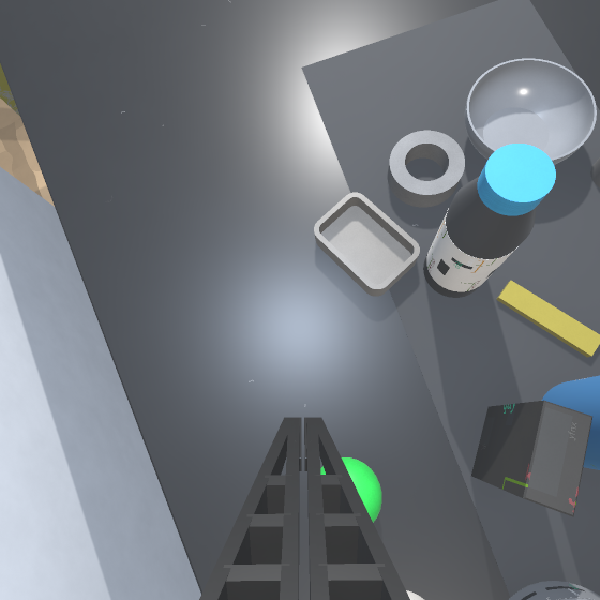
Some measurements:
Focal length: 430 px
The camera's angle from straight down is 17°.
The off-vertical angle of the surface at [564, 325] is 90°.
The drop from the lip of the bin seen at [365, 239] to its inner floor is 1.3 centimetres.
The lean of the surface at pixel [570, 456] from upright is 90°.
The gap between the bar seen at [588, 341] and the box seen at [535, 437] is 6.0 centimetres.
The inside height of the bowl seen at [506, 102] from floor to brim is 2.9 centimetres.
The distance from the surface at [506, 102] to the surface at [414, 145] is 8.8 centimetres.
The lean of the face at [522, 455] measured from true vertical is 0°.
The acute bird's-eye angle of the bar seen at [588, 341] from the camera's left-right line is 38°.
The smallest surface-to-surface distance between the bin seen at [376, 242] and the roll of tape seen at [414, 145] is 2.4 centimetres.
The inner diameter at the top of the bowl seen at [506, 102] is 8.5 centimetres.
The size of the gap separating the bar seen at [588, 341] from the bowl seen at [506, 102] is 8.0 centimetres.
